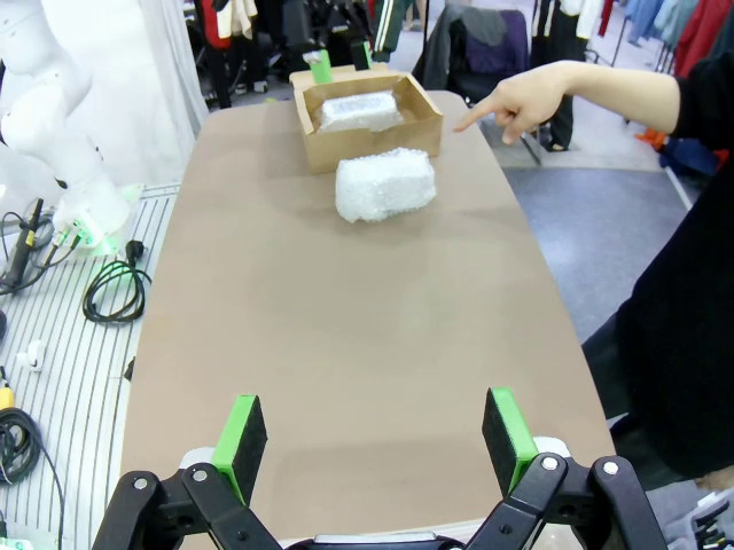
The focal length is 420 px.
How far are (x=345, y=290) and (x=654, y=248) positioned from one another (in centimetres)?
199.8

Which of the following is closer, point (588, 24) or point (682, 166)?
point (588, 24)

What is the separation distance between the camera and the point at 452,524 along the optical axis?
1.224ft

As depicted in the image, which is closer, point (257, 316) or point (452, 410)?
point (452, 410)

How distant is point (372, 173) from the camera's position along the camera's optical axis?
0.60 metres

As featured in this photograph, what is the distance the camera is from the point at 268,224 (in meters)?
0.65

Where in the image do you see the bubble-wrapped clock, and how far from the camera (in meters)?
(387, 187), 0.598 meters

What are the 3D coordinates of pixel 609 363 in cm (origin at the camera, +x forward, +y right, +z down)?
(66.8, 44.3, 14.7)

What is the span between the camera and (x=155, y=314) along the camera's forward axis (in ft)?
1.79

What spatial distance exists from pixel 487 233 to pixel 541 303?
0.14m

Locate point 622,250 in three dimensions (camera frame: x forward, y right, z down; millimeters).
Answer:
(1818, 1271, -166)

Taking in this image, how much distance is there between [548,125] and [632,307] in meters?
2.01

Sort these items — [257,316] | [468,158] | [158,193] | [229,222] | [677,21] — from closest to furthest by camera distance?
[257,316], [229,222], [468,158], [158,193], [677,21]

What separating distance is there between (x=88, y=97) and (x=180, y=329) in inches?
65.32

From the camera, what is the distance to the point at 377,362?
50.1cm

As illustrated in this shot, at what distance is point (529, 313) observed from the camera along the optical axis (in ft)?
1.76

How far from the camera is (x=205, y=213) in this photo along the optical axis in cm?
66.9

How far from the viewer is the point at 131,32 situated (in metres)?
1.31
